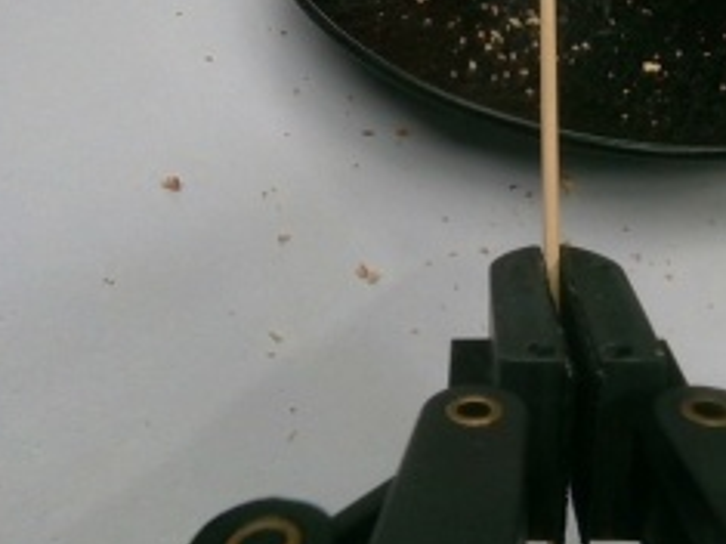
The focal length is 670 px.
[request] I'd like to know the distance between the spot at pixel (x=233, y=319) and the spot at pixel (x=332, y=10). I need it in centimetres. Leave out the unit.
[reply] 8.4
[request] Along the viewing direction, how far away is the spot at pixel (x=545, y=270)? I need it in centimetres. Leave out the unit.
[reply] 9.6
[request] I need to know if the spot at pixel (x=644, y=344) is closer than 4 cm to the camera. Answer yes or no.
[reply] No
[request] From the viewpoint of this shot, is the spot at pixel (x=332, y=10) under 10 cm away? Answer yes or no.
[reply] No
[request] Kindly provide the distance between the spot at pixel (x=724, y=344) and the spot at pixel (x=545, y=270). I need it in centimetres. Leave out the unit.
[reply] 7.2
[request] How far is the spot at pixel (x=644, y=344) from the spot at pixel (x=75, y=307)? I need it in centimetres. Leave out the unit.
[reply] 12.2
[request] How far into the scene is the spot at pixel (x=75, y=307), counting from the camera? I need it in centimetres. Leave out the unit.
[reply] 15.4
